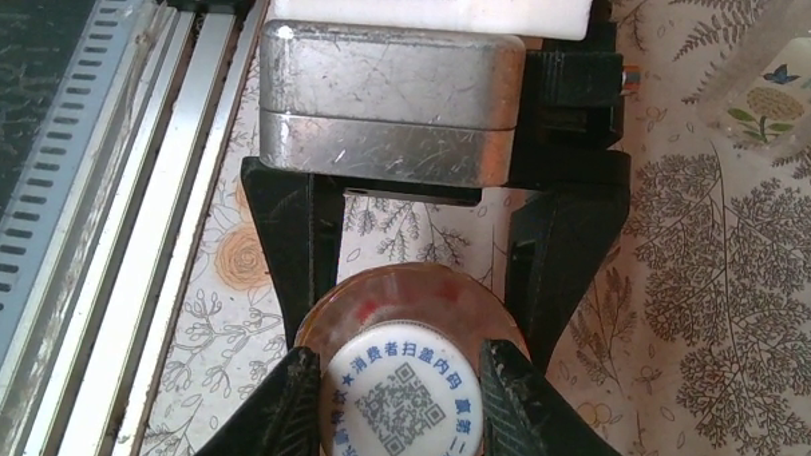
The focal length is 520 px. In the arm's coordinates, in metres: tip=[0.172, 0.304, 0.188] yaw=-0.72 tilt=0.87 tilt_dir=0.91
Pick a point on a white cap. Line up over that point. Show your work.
White cap: at (402, 420)
Spot straight below the gripper: (398, 369)
Gap right in the image ≈ 0.002 m
Gap up in the image ≈ -0.009 m
Image right, in the arm's axes = (cos(yaw), sin(yaw)) = (cos(-0.72), sin(-0.72)) = (0.752, -0.659)
Image up, in the arm's axes = (-sin(yaw), cos(yaw)) = (0.659, 0.752)
Move = gap right * image right + gap up * image up = 0.002 * (0.752, -0.659) + (-0.009) * (0.659, 0.752) = (-0.004, -0.008) m
Target = tip + move = (0.172, 0.304) + (-0.004, -0.008) = (0.168, 0.296) m
Distance to move = sqrt((-0.004)^2 + (-0.008)^2) = 0.009 m
Lined up before moving (within 0.02 m)? 0.009 < 0.02, so yes
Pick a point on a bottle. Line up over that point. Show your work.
Bottle: at (758, 99)
Spot straight below the gripper: (398, 369)
Gap right in the image ≈ 0.172 m
Gap up in the image ≈ 0.132 m
Image right, in the arm's axes = (cos(yaw), sin(yaw)) = (cos(-0.72), sin(-0.72)) = (0.752, -0.659)
Image up, in the arm's axes = (-sin(yaw), cos(yaw)) = (0.659, 0.752)
Move = gap right * image right + gap up * image up = 0.172 * (0.752, -0.659) + 0.132 * (0.659, 0.752) = (0.216, -0.014) m
Target = tip + move = (0.172, 0.304) + (0.216, -0.014) = (0.388, 0.290) m
Distance to move = sqrt(0.216^2 + (-0.014)^2) = 0.216 m
Lined up before moving (within 0.02 m)? 0.216 >= 0.02, so no
